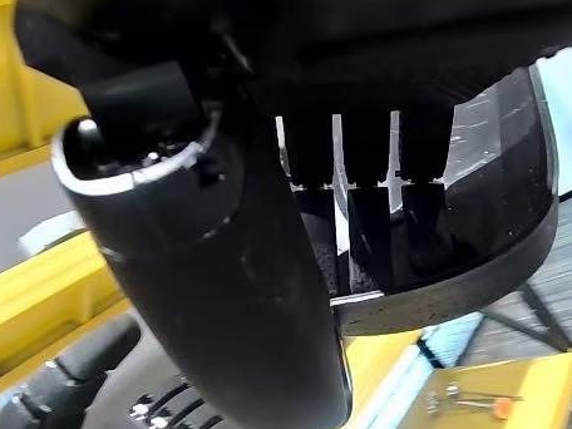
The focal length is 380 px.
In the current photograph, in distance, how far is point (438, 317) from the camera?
10.3 cm

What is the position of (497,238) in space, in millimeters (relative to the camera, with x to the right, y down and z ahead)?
(60, 7, 103)

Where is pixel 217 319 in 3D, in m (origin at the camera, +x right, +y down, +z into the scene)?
(-0.012, 0.019, 0.069)

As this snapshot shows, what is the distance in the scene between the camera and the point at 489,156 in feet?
0.445

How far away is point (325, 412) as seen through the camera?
8.8 centimetres

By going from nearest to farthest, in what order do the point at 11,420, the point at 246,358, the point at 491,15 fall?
the point at 491,15, the point at 246,358, the point at 11,420

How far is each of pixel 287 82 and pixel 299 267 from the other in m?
0.032

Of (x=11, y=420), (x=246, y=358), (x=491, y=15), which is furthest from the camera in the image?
(x=11, y=420)

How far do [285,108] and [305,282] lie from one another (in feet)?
0.107

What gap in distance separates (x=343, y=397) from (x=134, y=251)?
0.061 m

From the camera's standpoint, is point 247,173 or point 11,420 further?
point 11,420

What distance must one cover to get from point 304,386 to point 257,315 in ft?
0.082

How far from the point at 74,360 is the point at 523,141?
0.757ft

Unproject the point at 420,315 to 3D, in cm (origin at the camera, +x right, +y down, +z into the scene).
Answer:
(3.8, 2.8, 10.2)

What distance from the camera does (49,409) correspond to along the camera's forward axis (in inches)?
7.20

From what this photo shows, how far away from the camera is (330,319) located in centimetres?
8.2

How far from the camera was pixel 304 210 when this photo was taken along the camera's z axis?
0.124 metres

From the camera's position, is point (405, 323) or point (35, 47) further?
point (405, 323)

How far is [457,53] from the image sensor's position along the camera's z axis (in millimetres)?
56

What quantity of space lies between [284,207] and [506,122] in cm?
11.2

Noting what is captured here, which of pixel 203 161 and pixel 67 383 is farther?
pixel 67 383

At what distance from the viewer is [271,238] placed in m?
0.065

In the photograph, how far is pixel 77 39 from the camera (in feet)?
0.187
